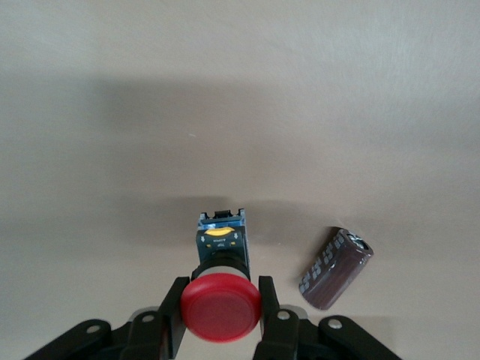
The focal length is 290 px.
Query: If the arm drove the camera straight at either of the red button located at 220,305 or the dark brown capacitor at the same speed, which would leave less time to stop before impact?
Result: the red button
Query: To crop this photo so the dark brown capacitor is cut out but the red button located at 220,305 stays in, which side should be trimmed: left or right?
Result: right
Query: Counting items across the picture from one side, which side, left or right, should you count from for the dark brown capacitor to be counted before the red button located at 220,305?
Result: right
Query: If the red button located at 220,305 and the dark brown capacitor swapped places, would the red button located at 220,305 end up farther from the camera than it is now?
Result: yes
